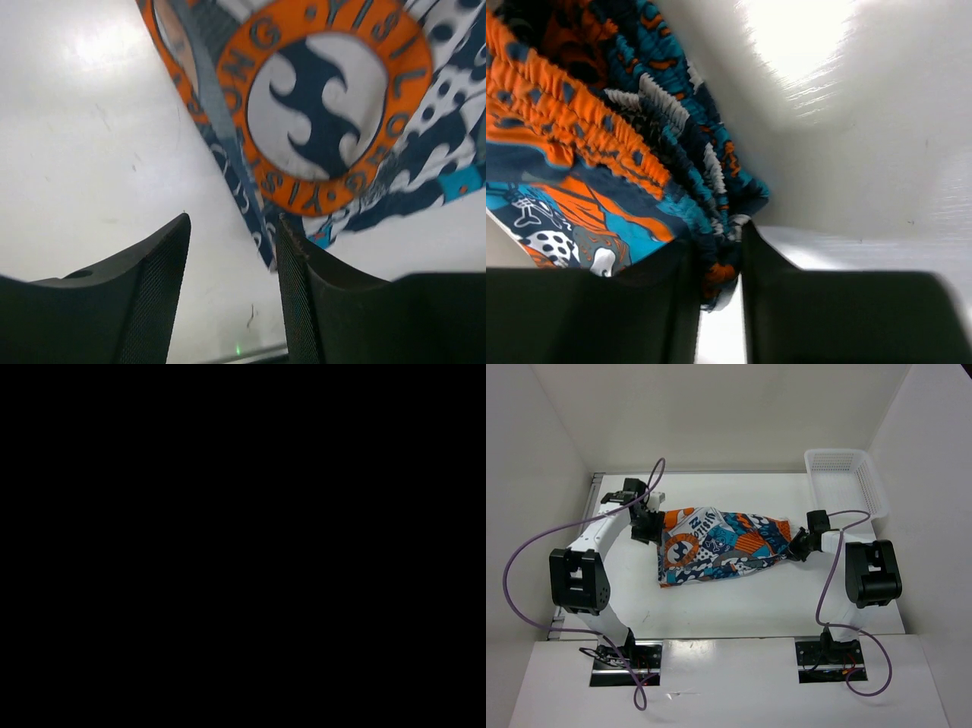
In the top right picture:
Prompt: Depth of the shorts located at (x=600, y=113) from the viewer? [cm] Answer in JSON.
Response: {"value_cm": 9.3}

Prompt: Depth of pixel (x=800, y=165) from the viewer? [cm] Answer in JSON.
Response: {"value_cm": 10.9}

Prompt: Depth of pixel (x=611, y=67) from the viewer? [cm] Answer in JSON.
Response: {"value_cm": 10.6}

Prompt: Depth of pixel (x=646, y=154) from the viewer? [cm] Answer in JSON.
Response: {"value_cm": 9.8}

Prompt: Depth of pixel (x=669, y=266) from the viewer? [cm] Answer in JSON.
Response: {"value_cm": 8.0}

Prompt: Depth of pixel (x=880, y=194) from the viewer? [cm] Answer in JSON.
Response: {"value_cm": 9.9}

